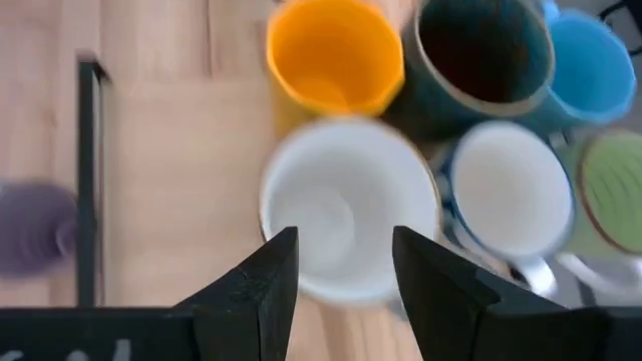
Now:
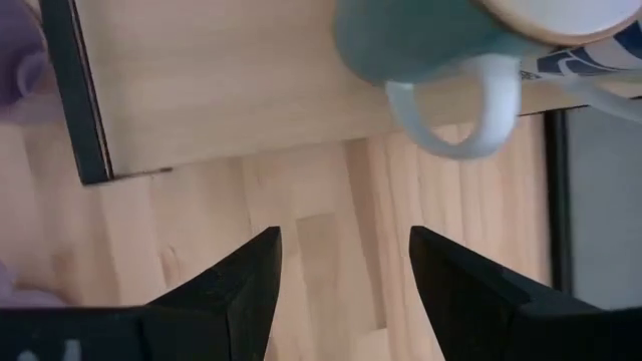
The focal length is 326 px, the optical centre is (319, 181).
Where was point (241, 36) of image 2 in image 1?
[213, 223]
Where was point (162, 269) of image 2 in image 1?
out of view
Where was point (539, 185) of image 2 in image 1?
hidden
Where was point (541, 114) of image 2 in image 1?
hidden
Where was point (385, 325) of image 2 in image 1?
out of view
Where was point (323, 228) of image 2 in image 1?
out of view
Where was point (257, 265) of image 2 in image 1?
on the gripper
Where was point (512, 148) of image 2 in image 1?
hidden
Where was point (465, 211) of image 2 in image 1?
hidden
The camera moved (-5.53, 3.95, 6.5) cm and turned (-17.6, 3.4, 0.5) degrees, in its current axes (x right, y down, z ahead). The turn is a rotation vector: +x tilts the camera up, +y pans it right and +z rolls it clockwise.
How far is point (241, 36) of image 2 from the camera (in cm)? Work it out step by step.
Match in image 1: (213, 223)
Lens distortion: small
With the camera's turn undone = (213, 223) rotated by (17.6, -3.4, -0.5) degrees = (190, 123)
Parallax in y = 123 - 36 = 87 px
Pixels from centre = 123 - 181 = -58 px
Depth = (focal length * move down - pixels from centre * move ahead) / parallax = (326 * 3.95 - (-58) * 6.5) / 87 = (1287.7 - (-377)) / 87 = 1664.7 / 87 = 19.1 cm
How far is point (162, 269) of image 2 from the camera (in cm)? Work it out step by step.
Match in image 1: out of view, so can't triangulate
Estimated depth ≈ 32.9 cm
